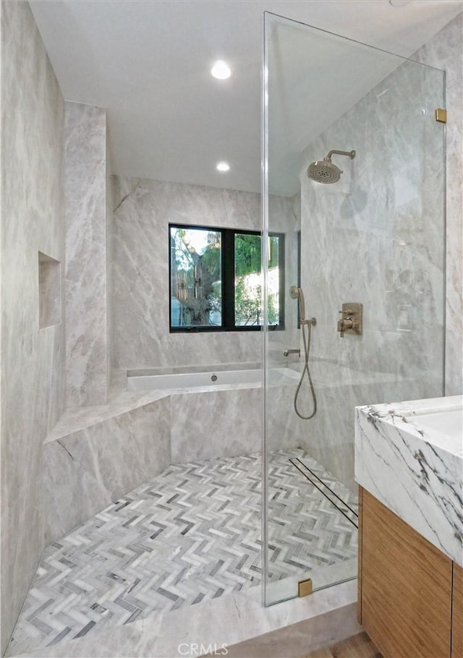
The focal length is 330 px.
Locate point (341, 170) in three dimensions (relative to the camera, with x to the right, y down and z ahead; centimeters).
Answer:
(53, -77, 158)

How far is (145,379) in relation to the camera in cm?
348

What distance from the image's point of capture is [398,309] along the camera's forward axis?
165 centimetres

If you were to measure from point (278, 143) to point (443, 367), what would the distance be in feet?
4.34

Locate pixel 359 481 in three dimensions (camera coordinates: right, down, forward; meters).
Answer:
(0.45, 0.53, 1.15)

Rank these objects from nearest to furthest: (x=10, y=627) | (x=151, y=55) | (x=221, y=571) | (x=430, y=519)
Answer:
(x=430, y=519) → (x=10, y=627) → (x=221, y=571) → (x=151, y=55)

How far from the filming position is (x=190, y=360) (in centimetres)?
383

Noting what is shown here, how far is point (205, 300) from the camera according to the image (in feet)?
13.0

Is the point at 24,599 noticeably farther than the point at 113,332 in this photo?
No

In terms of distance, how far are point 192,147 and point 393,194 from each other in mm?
1901

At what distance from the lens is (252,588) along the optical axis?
54.2 inches

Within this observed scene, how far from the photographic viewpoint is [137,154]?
3002 mm

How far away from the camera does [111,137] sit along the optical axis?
268 centimetres

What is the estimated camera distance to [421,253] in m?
1.63

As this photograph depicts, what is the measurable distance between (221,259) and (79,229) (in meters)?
1.98

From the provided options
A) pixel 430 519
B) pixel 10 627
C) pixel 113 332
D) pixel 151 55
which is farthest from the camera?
pixel 113 332

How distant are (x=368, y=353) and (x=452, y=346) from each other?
0.38m

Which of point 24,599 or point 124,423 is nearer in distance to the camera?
point 24,599

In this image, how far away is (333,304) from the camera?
1574 mm

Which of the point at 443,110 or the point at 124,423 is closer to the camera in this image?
the point at 443,110

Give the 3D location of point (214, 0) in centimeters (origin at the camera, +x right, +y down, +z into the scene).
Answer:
(-8, -147, 147)

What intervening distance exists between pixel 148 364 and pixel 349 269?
2.64 metres

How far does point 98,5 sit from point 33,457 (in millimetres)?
2110
